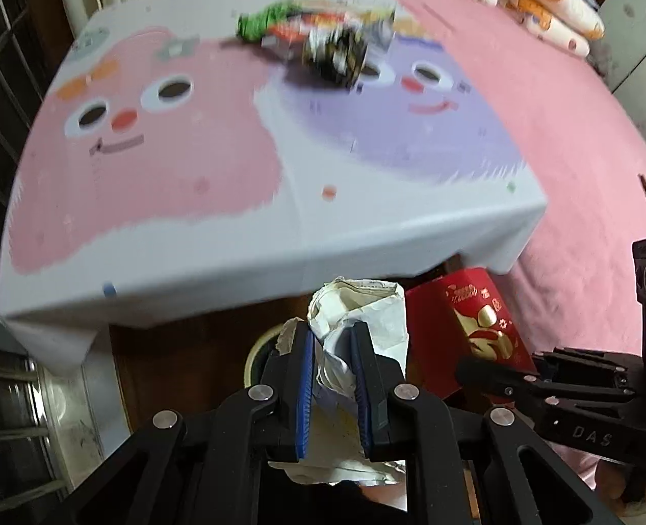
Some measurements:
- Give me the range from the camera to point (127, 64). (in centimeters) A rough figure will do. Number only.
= 31
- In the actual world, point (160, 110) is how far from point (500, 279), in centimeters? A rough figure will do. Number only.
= 58
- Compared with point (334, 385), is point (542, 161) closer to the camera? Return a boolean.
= False
